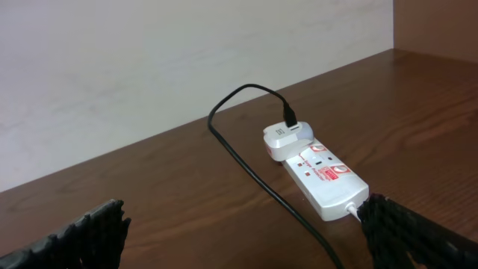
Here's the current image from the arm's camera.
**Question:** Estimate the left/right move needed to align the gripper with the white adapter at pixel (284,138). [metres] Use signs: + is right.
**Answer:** 0.066

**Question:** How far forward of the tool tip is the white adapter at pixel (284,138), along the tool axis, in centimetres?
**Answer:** 23.9

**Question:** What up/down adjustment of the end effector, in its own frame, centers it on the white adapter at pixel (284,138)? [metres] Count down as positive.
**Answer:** 0.078

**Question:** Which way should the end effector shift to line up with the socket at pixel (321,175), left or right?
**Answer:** right

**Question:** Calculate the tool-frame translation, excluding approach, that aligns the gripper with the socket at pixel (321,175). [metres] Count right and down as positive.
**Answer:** [0.105, 0.102]

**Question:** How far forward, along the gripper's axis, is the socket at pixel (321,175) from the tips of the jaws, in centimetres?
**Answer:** 18.2

